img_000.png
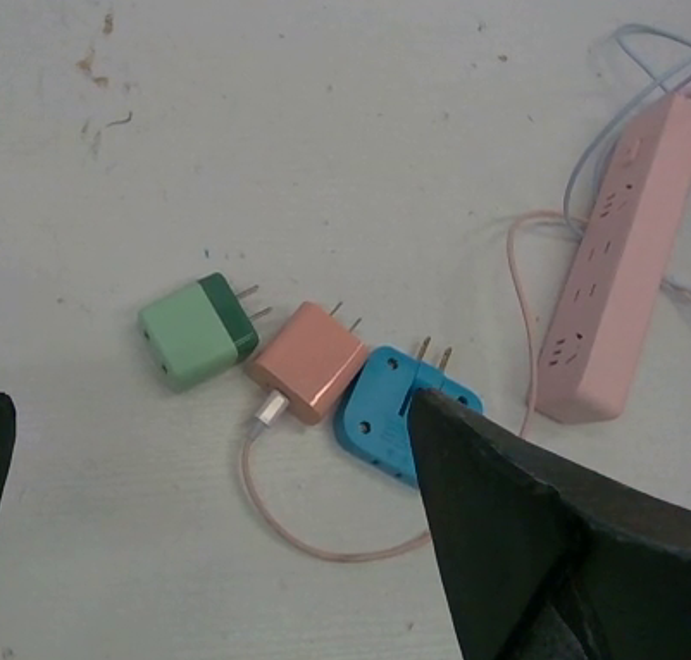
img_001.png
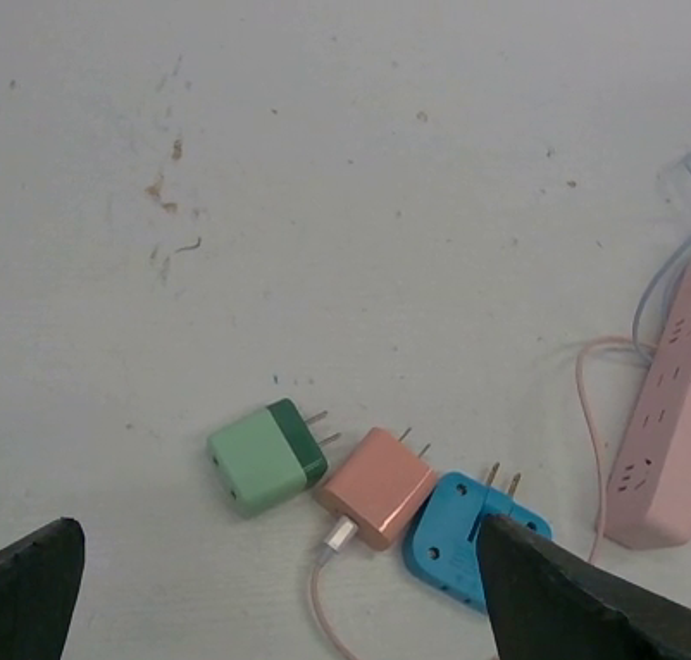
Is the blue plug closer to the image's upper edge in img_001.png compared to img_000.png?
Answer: No.
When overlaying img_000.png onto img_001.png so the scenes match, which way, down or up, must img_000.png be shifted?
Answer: Down.
